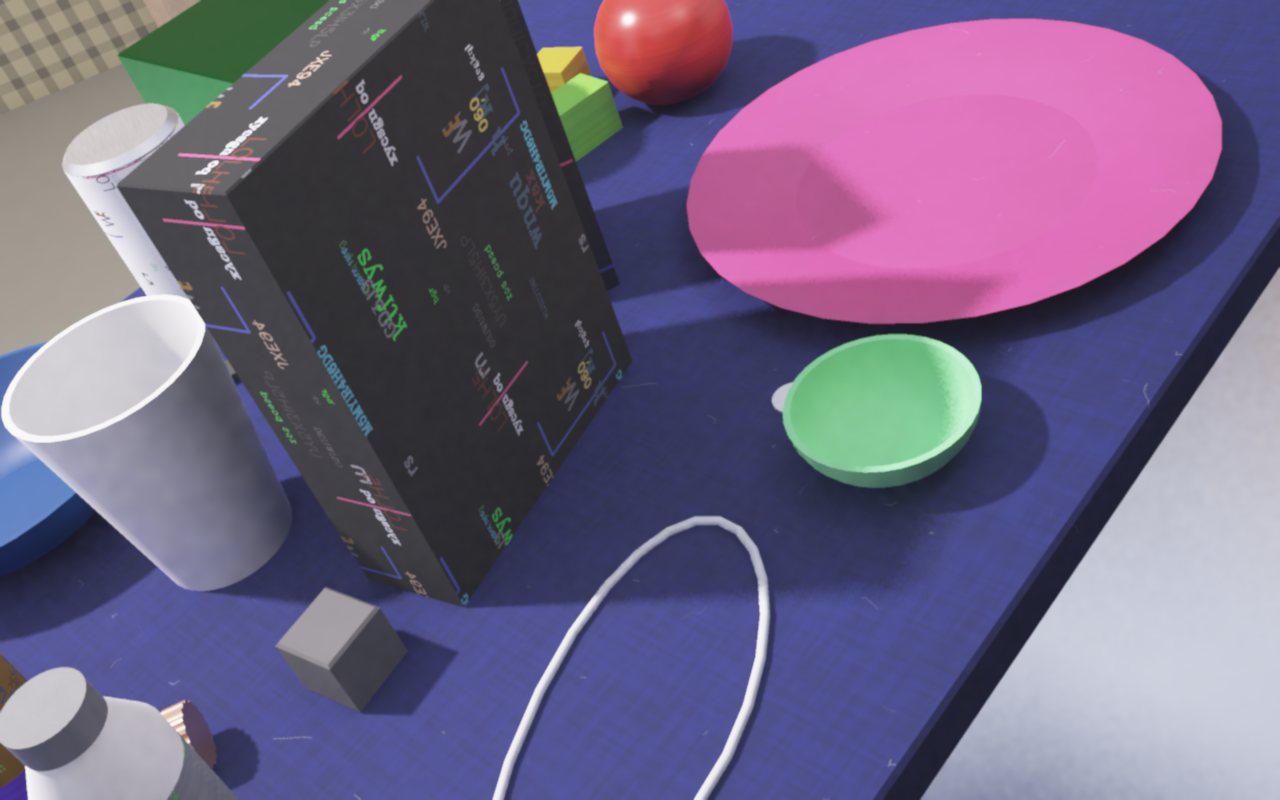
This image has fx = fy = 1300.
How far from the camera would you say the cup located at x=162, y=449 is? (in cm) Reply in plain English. About 53.1 cm.
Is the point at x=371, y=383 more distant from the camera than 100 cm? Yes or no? no
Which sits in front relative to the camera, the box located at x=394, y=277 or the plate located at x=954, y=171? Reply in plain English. the box
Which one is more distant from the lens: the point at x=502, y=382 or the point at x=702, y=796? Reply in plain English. The point at x=502, y=382, I'd say.
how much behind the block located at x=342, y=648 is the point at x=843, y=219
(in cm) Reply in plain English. It's 16.0 cm farther away.
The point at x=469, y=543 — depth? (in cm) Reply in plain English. Roughly 54.0 cm from the viewpoint.
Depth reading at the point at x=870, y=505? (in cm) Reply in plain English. It's about 52.4 cm away.
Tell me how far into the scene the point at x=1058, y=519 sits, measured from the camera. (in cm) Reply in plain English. Close to 49.4 cm.
